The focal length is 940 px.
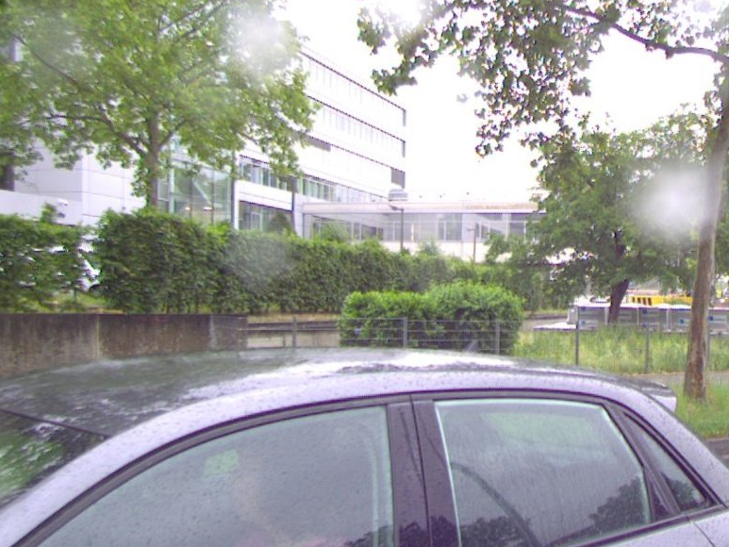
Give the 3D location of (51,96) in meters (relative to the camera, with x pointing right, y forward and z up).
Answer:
(-9.02, 29.95, 5.00)

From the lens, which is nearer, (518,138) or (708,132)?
(518,138)

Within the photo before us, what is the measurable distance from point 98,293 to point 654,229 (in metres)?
20.0

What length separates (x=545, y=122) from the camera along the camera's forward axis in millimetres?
14633

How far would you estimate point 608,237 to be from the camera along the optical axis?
31948 mm

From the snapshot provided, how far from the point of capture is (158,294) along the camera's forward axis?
739 inches

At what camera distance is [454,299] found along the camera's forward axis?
860 inches

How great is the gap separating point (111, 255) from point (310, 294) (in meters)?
7.09

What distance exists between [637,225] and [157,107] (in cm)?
1571

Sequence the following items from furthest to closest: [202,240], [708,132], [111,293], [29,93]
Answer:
[29,93] → [202,240] → [111,293] → [708,132]

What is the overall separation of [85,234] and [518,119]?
8942 millimetres

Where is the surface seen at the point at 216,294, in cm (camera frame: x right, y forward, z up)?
(-314, 2147, -47)

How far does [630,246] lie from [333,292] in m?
12.1

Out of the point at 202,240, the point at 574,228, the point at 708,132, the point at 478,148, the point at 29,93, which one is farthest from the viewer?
the point at 574,228

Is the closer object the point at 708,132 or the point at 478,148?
the point at 478,148

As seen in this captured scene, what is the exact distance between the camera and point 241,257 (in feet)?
70.9

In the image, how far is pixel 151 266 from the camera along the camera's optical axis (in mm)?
18790

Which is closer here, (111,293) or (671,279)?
(111,293)

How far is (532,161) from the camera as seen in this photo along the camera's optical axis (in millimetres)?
15384

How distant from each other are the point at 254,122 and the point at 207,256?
15281mm

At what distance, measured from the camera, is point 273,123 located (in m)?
32.9

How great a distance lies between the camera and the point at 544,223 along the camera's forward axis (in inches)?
1382

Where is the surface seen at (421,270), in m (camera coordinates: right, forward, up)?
(1.99, 31.96, 0.12)
